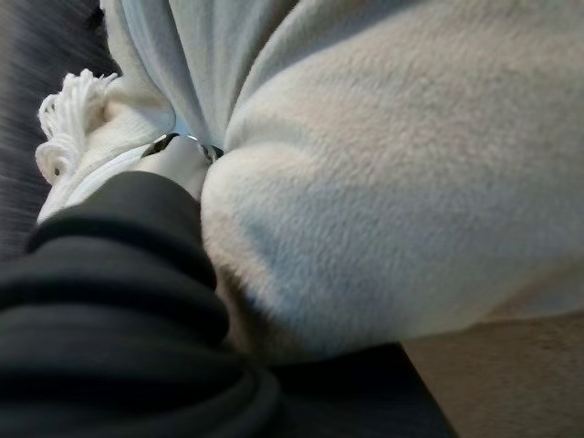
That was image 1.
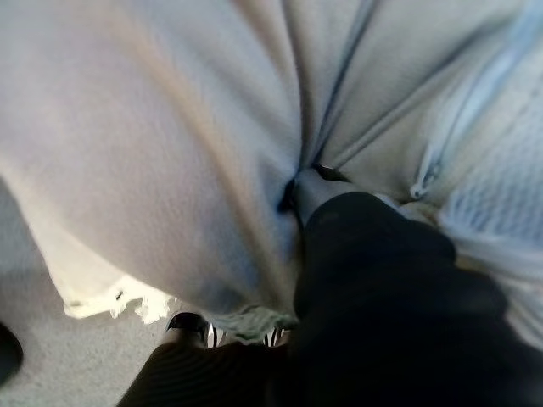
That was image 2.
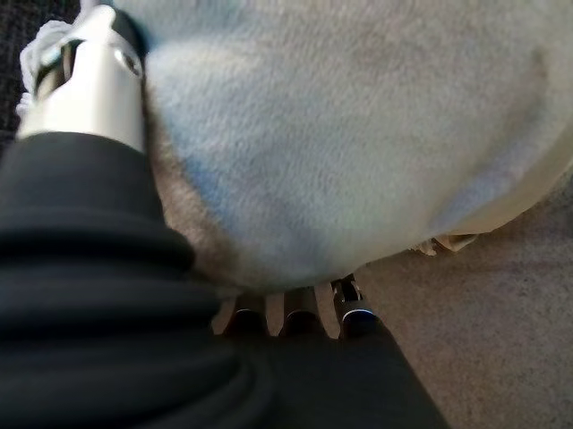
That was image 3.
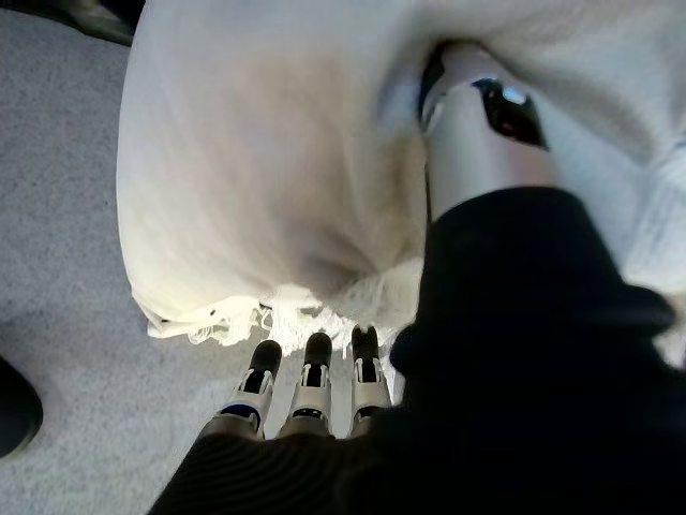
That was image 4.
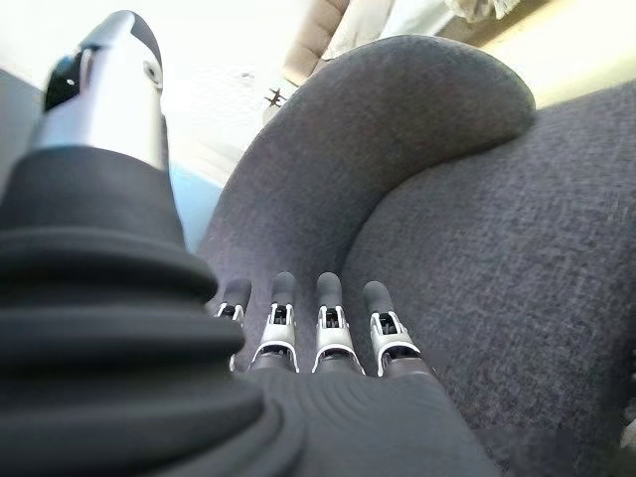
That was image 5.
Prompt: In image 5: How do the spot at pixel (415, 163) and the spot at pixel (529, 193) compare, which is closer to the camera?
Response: The spot at pixel (529, 193), by the look of it.

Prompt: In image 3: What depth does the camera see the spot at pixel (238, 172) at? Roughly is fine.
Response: It's 8 cm away.

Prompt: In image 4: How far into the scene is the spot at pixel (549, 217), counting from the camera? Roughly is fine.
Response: 6 cm or so.

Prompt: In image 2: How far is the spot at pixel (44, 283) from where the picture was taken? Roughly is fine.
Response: About 27 cm from the camera.

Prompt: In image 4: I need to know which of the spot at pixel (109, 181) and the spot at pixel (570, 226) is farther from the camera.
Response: The spot at pixel (109, 181) lies farther out.

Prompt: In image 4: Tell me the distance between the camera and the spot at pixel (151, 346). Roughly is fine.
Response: It's 29 cm away.

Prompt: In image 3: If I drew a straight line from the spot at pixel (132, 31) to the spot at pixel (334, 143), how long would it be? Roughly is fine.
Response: 7 cm or so.

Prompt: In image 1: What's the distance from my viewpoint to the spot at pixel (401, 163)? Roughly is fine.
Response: That's 5 cm.

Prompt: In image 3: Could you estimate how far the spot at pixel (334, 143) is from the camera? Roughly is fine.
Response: Maybe 8 cm.

